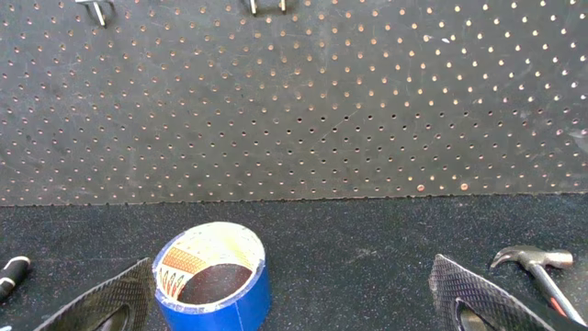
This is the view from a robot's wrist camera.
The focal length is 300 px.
Input: If a caption for this image read 'the blue tape roll at (x=237, y=313) is on the left, the hammer at (x=534, y=257) is on the right', would the caption contain an error?
(a) yes (b) no
Output: (b)
Input: Should I tell a person facing the camera to turn to their right from the blue tape roll at (x=237, y=313) to find the hammer at (x=534, y=257)?
(a) yes (b) no
Output: (b)
